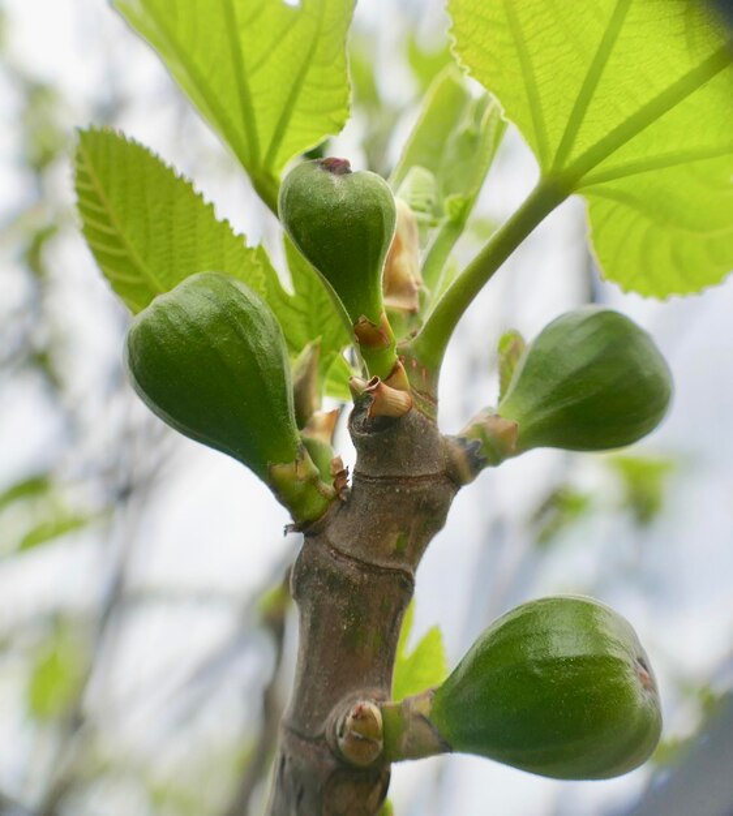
The span of the green fig fruit at x=553, y=692 from edge to edge is 2.3 cm.
The span of the green leaf at x=451, y=159 from edge to edge is 1.4 cm.
Of the large green leaf at x=154, y=224 and the green fig fruit at x=553, y=692, the one nearer the lens is the green fig fruit.
